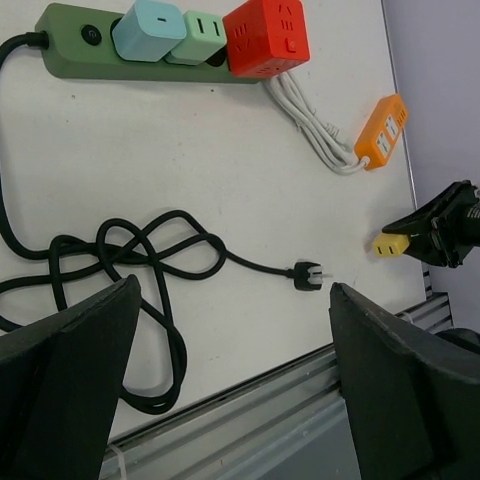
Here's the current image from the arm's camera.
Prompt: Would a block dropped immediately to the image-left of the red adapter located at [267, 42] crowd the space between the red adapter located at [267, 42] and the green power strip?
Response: Yes

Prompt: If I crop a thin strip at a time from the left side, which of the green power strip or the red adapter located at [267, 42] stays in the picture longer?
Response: The red adapter

